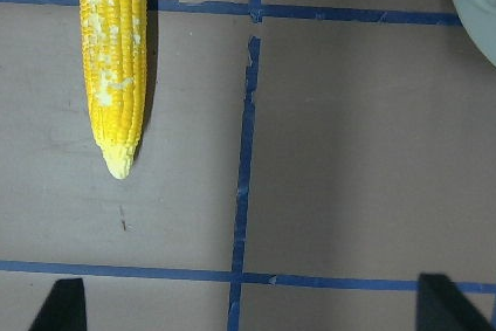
Q: How far left/right must the TCP travel to sit in line with the corn located at [115, 57]? No need to be exact. Use a full sentence.
A: The TCP must translate sideways to align with the corn located at [115, 57], by 8 cm to the left.
Q: 12 cm forward along the gripper axis — would that still leave it short of the corn located at [115, 57]? (Y/N)
A: Y
Q: What's the gripper-frame vertical offset between the gripper's line and the corn located at [115, 57]? No need to be exact. Use a full sentence.
A: The gripper-frame vertical offset from the gripper line to the corn located at [115, 57] comes out to 6 cm up.
